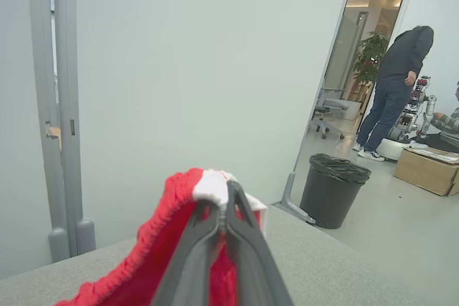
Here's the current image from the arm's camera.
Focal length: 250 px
Q1. Would the black bin make it through a 0.5 feet-wide passage?
A1. Nope.

Q2. Give the depth of the cardboard box relative to the camera. Roughly is fine.
A2. 8 feet.

